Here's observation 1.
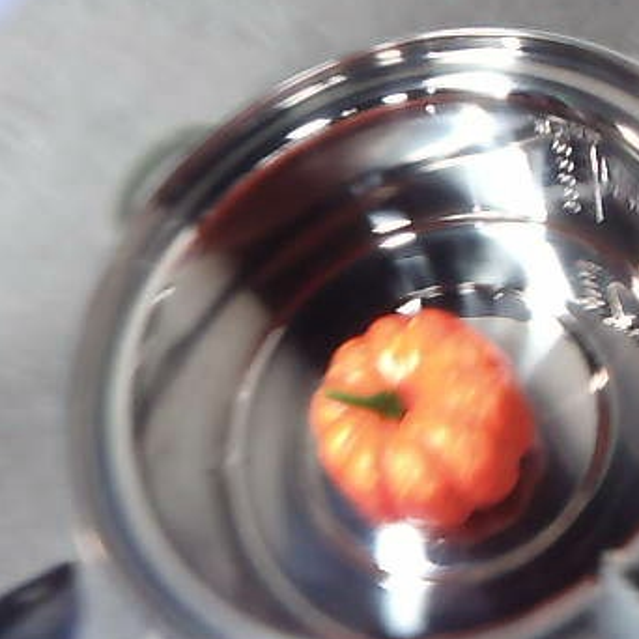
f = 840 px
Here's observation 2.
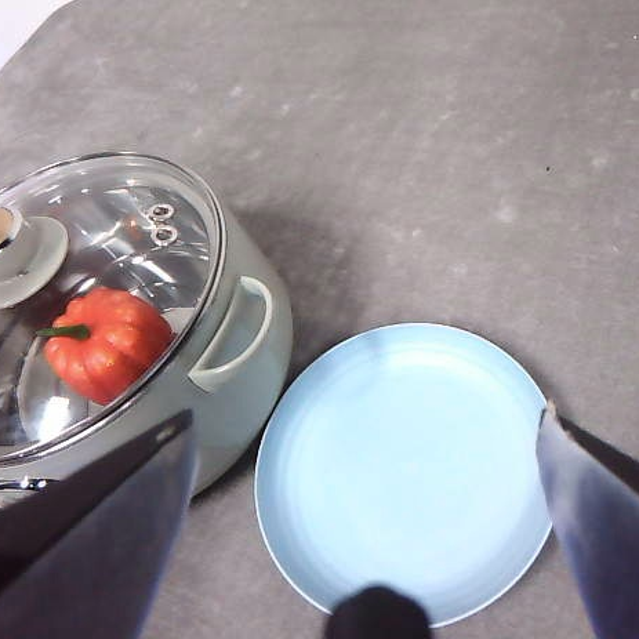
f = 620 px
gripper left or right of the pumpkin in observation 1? left
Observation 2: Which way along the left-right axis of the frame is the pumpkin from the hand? left
